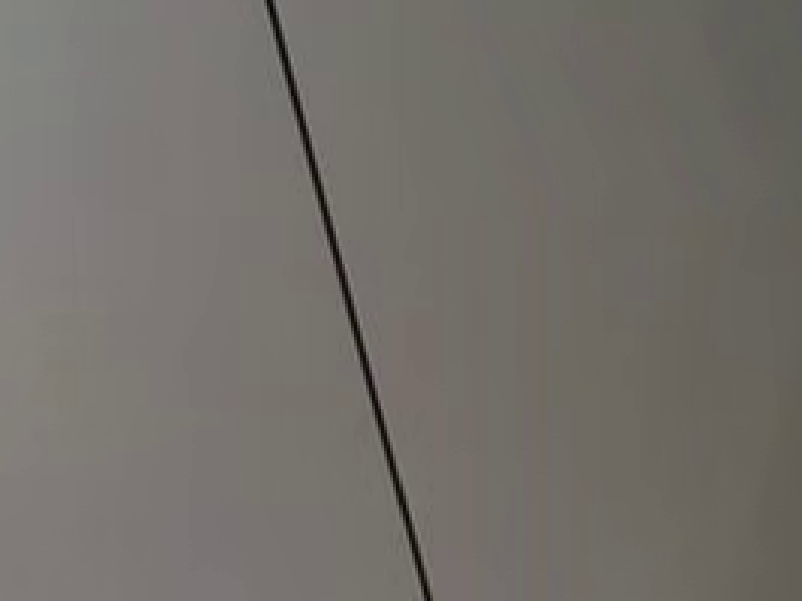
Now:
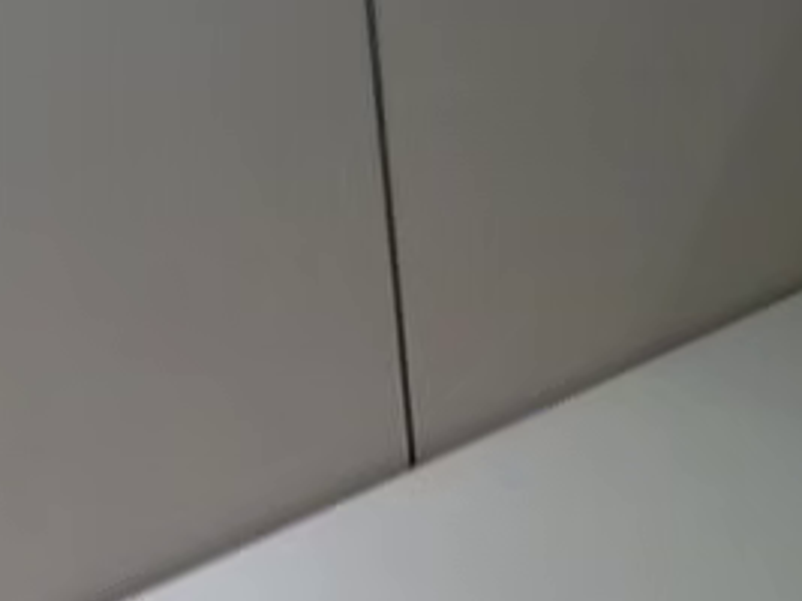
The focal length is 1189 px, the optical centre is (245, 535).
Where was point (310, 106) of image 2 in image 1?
[328, 496]
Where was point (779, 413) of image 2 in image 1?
out of view
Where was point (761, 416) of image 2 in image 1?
out of view
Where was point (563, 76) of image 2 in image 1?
[578, 430]
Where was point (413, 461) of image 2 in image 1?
out of view
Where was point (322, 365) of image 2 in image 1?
out of view
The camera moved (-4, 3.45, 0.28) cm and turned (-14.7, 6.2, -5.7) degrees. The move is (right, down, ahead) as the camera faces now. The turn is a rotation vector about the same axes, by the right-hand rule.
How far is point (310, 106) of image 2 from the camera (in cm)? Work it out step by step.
In image 1: (328, 496)
Lens distortion: small
With the camera's turn undone = (328, 496) rotated by (14.7, -6.2, 5.7) degrees = (219, 184)
Disparity in x = 219 − 310 = -91 px
Pixels from centre = 219 − 245 = -26 px
Depth = (focal length × move right − pixels from centre × move ahead) / disparity = (1189 × (-4) − (-26) × 0.28) / (-91) = (-4756 − (-7.28)) / (-91) = -4748.72 / (-91) = 52.2 cm
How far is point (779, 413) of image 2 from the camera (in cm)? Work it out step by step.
In image 1: out of view, so can't triangulate
Depth by eye ≈ 62.5 cm
